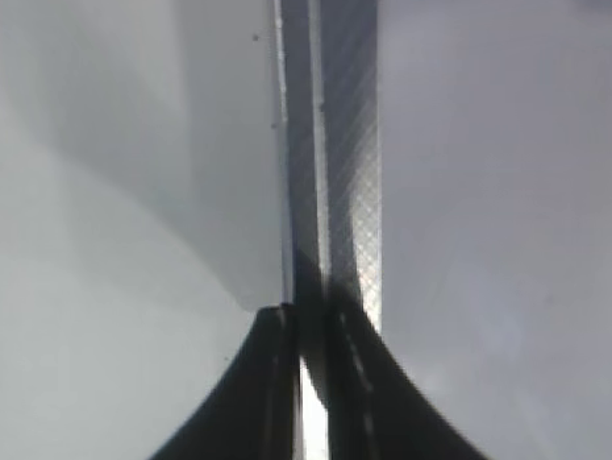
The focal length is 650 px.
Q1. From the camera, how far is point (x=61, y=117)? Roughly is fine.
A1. Maybe 0.10 m.

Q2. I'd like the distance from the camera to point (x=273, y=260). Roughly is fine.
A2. I'd estimate 0.12 m.

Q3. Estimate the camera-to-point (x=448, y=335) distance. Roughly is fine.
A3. The depth is 0.13 m.

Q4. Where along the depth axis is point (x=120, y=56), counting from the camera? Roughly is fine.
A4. Estimated at 0.10 m.

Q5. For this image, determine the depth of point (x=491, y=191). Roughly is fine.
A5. Roughly 0.12 m from the viewpoint.

